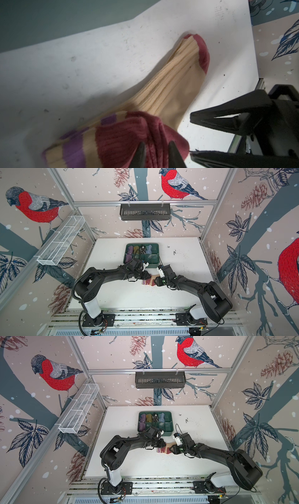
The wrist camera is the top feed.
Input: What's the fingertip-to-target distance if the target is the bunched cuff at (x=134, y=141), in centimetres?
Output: 2
